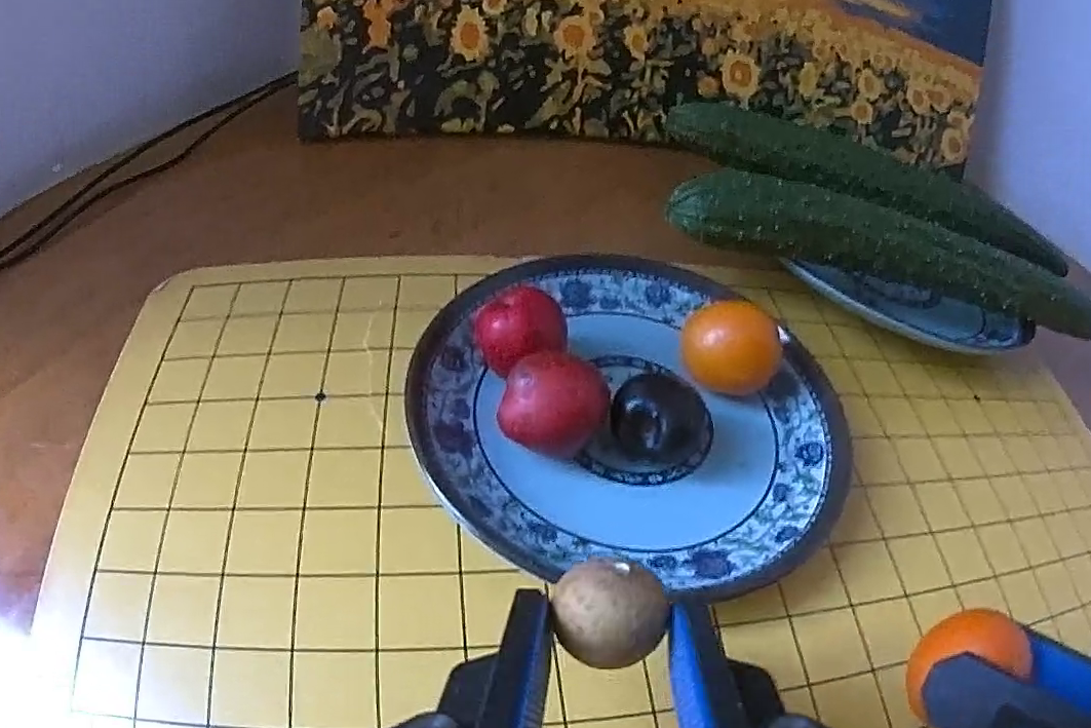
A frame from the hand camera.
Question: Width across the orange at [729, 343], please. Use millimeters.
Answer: 34 millimetres

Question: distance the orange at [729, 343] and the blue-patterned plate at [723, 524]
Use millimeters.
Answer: 60 millimetres

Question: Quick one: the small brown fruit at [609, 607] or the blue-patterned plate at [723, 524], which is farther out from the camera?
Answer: The blue-patterned plate

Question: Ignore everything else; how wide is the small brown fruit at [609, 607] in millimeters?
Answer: 21 millimetres

